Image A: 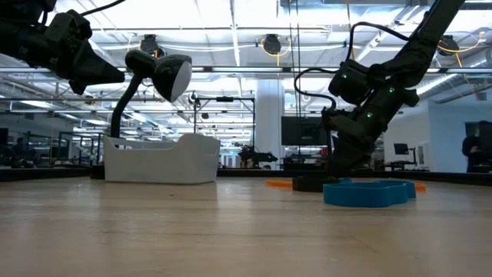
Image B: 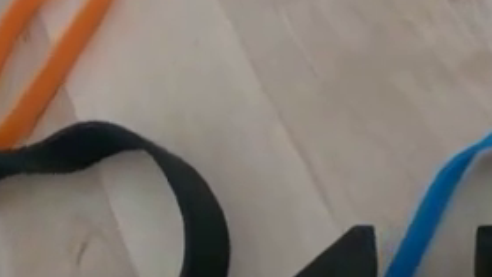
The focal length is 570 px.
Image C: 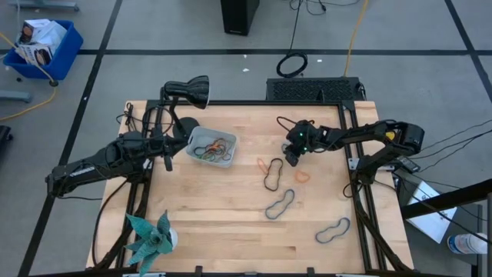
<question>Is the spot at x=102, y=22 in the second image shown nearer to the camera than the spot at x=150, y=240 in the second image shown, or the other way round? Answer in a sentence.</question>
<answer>Of the spot at x=150, y=240 in the second image shown and the spot at x=102, y=22 in the second image shown, the camera is closer to the spot at x=150, y=240 in the second image shown.</answer>
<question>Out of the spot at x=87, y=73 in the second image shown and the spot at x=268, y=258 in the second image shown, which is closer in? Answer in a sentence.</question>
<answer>Looking at the spot at x=87, y=73 in the second image shown and the spot at x=268, y=258 in the second image shown, what sits nearer the lens is the spot at x=268, y=258 in the second image shown.</answer>
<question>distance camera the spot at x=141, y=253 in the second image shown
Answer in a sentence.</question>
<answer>The camera depth at the spot at x=141, y=253 in the second image shown is 0.140 m.</answer>
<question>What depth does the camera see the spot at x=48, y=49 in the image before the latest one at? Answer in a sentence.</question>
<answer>The z-distance from the camera to the spot at x=48, y=49 in the image before the latest one is 0.171 m.</answer>
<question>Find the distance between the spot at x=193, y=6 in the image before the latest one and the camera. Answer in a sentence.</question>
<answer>The distance between the camera and the spot at x=193, y=6 in the image before the latest one comes out to 0.154 m.</answer>
